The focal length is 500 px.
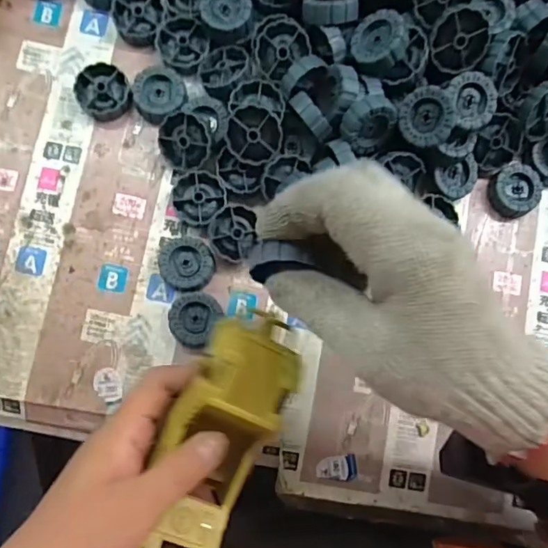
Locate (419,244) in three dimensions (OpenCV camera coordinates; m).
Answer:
(0.063, -0.010, 0.214)

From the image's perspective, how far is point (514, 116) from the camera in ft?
1.26

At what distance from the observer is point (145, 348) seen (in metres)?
0.36

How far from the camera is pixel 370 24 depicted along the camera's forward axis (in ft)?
1.24

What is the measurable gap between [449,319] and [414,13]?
0.26m

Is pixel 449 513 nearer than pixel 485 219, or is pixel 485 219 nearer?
pixel 449 513

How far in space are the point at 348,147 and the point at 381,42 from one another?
2.98 inches

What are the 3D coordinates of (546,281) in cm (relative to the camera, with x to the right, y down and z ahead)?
(21.6, 1.0, 38.7)

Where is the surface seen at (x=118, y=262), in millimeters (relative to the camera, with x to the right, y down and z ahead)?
(-113, -4, 374)

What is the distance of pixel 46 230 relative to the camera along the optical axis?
380 millimetres

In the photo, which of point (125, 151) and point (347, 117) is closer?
point (347, 117)

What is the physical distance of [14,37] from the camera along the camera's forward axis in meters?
0.42

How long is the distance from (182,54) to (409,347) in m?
0.30

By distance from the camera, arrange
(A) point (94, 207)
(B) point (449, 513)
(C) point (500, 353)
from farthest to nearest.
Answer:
(A) point (94, 207), (B) point (449, 513), (C) point (500, 353)

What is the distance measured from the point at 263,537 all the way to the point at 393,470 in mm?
117

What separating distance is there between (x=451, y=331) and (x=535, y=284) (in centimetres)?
22.0

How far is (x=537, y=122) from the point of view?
38.9 cm

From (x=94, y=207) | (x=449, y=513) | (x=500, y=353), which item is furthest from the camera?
(x=94, y=207)

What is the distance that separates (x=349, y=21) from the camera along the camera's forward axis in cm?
38.0

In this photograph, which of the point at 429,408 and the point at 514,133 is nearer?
the point at 429,408

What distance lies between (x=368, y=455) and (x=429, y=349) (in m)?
0.17

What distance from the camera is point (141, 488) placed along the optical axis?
0.768 feet

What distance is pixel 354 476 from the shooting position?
34.2 cm
